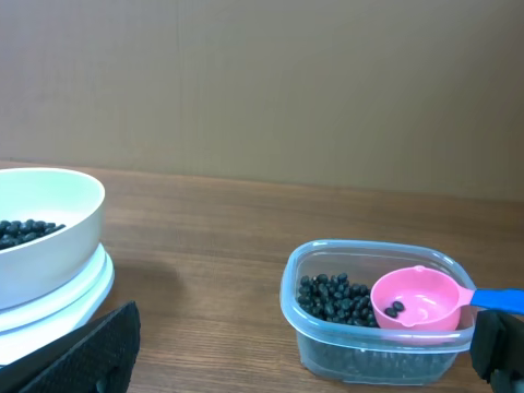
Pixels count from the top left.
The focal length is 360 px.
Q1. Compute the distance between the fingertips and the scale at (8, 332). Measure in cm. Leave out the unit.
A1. 30.4

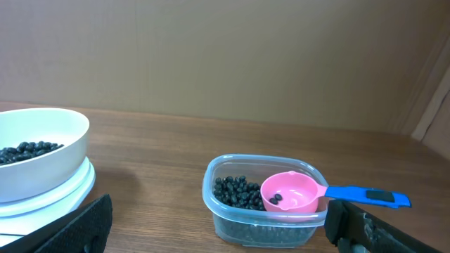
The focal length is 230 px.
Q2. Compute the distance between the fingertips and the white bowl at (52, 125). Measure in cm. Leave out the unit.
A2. 39.0

